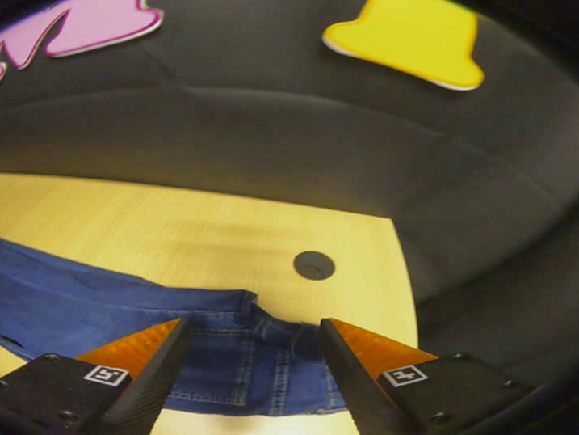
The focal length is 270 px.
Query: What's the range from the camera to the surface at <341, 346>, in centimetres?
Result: 11.0 centimetres
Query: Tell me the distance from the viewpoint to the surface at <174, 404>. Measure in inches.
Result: 4.8 inches
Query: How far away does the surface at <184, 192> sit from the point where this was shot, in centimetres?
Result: 32.2 centimetres
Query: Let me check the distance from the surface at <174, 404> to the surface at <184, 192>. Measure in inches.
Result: 11.1 inches
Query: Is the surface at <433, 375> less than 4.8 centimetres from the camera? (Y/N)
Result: N
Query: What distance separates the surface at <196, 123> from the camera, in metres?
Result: 0.233 metres
